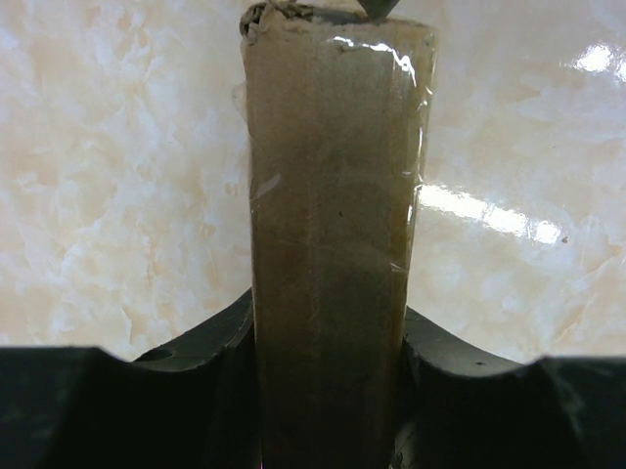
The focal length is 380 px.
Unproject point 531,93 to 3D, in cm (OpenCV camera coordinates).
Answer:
(10.1, -6.7, 18.0)

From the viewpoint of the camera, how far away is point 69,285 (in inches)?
9.68

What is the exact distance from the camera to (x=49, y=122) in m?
0.218

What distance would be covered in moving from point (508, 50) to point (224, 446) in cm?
19.6

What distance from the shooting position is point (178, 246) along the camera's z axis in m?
0.227

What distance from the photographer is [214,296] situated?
0.764 feet

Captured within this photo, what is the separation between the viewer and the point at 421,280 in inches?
8.34

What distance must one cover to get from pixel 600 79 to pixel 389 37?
163 mm

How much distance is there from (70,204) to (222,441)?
216mm

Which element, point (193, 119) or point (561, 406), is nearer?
point (561, 406)

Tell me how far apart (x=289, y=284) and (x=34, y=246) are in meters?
0.239

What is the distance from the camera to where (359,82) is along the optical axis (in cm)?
6.9

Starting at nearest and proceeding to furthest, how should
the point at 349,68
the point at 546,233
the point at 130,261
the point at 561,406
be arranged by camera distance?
the point at 561,406 → the point at 349,68 → the point at 546,233 → the point at 130,261

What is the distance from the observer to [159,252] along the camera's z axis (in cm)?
23.0

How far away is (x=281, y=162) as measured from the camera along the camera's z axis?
0.073 meters

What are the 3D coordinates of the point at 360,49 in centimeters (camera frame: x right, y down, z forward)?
(0.8, -3.3, 6.8)
